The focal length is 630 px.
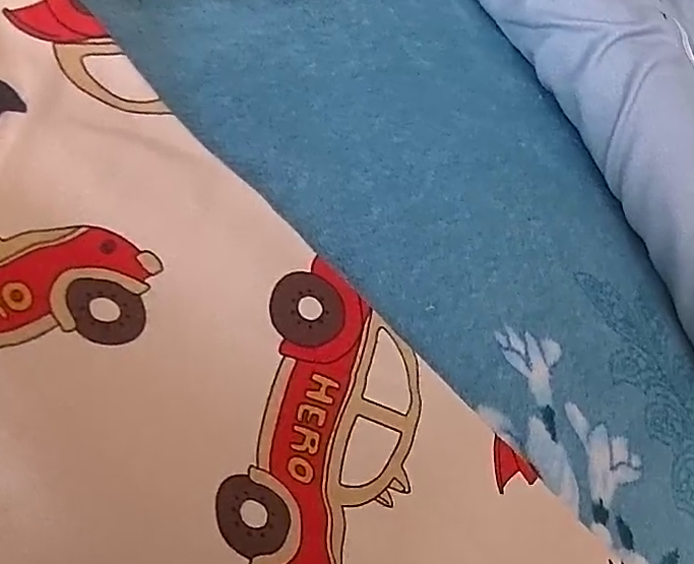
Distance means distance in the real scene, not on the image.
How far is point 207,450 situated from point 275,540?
0.088 ft

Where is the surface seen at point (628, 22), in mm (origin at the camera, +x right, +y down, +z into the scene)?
(142, -151, 296)

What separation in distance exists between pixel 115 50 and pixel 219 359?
111mm

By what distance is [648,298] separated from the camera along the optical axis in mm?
296

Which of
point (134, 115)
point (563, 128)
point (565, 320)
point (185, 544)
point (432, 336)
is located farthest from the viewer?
point (563, 128)

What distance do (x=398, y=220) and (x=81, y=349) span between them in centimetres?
12.7

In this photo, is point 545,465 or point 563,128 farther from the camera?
point 563,128

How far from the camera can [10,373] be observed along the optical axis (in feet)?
0.408

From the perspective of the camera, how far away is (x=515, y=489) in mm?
183

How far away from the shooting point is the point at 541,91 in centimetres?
32.1

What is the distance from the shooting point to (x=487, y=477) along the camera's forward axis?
7.09 inches

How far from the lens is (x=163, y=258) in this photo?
160 millimetres

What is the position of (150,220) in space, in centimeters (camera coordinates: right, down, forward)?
(-5.2, -1.9, 16.4)

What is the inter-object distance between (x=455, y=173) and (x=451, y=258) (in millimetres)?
43

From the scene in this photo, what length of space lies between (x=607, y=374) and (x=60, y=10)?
25.7 cm

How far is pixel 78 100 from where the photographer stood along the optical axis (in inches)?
6.67

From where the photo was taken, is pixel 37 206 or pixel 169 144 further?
pixel 169 144

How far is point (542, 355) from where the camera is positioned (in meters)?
0.240

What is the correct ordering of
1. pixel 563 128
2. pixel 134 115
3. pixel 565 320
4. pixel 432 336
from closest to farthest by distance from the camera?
pixel 134 115 → pixel 432 336 → pixel 565 320 → pixel 563 128

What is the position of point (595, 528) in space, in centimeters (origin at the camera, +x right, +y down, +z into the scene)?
(9.9, 9.3, 21.7)

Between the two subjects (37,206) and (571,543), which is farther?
(571,543)

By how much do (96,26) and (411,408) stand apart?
6.32 inches

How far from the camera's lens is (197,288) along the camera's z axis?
0.527 feet
